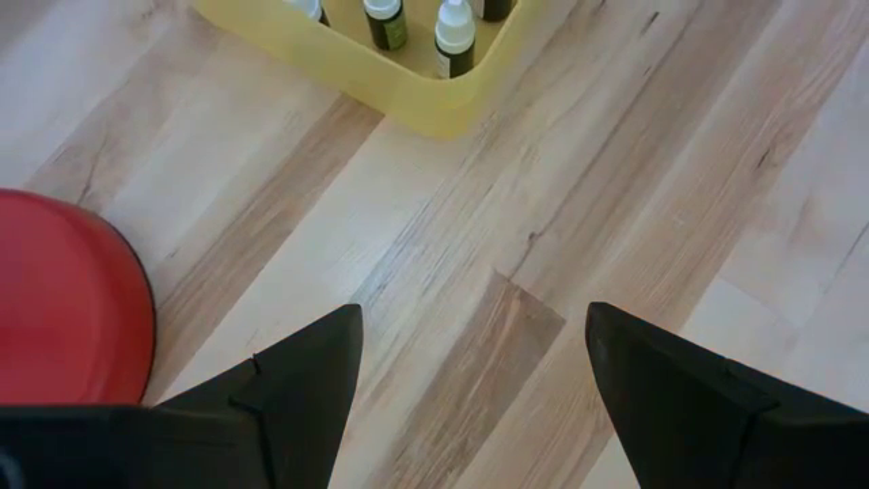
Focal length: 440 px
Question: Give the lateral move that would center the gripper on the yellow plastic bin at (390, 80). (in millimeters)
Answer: left: 30

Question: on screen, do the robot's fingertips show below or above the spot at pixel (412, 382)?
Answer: above

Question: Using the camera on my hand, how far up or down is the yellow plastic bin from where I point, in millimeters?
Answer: up: 58

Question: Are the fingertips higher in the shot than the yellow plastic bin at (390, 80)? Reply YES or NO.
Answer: NO

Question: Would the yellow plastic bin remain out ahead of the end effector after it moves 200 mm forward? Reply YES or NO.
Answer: NO

